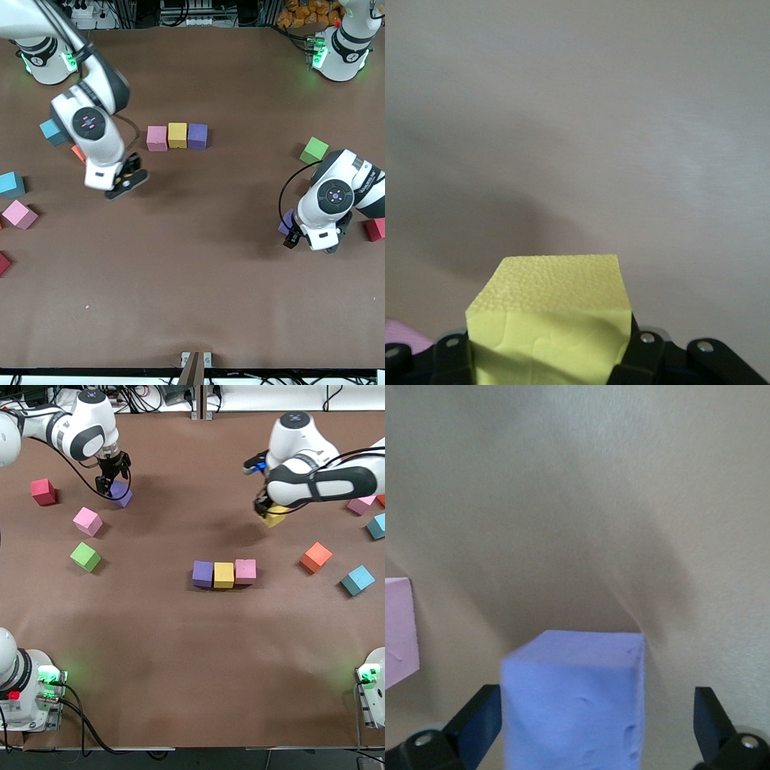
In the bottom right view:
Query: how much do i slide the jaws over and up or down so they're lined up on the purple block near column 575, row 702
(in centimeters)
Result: Left by 0.9 centimeters, up by 1.1 centimeters.
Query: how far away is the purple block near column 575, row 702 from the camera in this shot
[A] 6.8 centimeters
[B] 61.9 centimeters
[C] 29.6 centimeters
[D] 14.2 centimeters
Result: [D]
